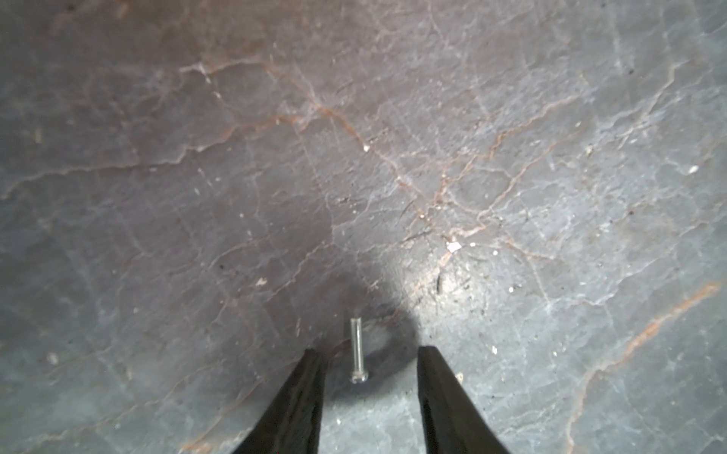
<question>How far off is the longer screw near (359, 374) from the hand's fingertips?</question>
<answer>0.8 cm.</answer>
